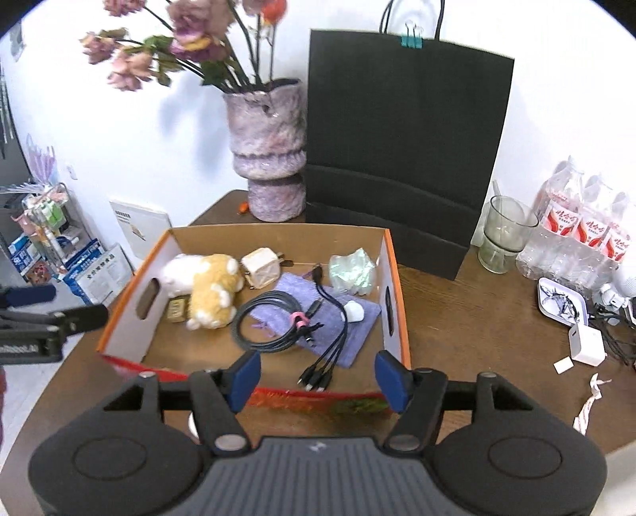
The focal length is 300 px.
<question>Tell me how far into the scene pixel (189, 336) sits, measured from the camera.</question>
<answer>It's 342 millimetres away.</answer>
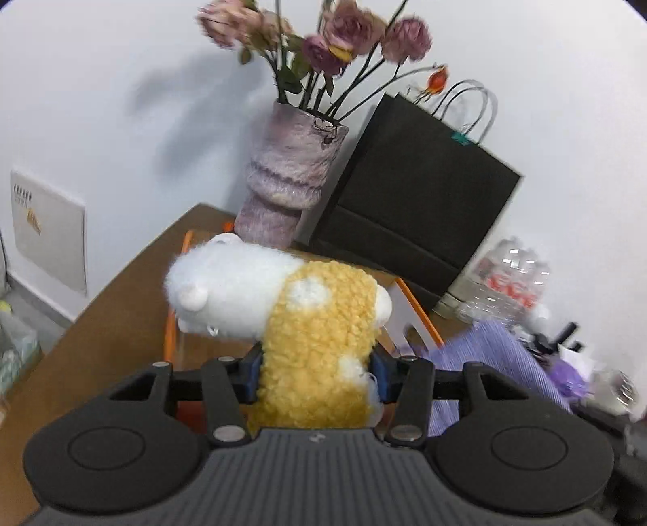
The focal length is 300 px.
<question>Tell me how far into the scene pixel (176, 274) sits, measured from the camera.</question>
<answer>It's 136 millimetres away.</answer>
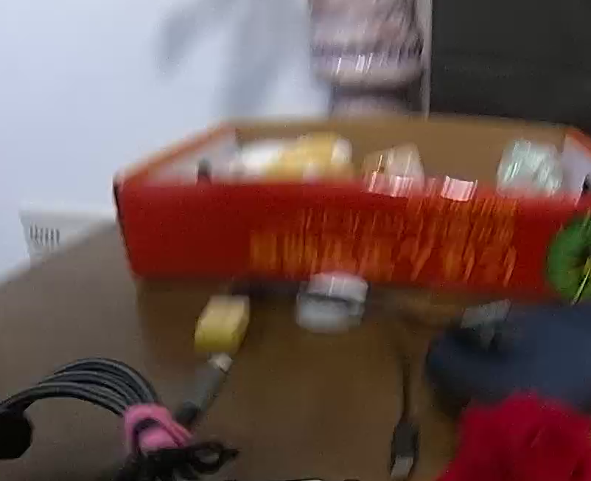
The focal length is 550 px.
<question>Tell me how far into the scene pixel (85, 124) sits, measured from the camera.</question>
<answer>It's 982 millimetres away.</answer>
